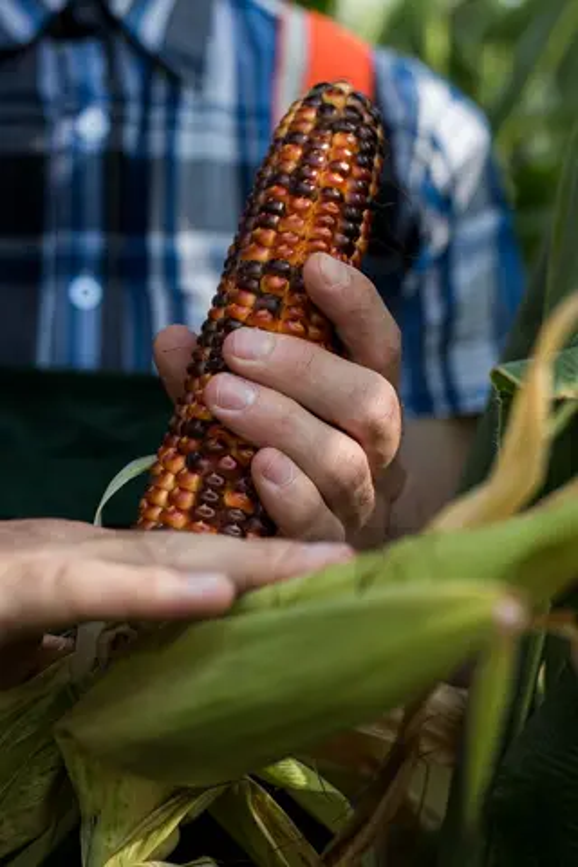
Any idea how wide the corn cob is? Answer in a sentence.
It measures about 4.6 centimetres.
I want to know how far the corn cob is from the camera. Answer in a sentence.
It's roughly 62.4 centimetres from the lens.
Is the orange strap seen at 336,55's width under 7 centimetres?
Yes.
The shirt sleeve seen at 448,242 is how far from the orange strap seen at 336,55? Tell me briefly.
Just about 12.4 centimetres.
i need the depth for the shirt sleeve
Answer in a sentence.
The depth is 102.0 centimetres.
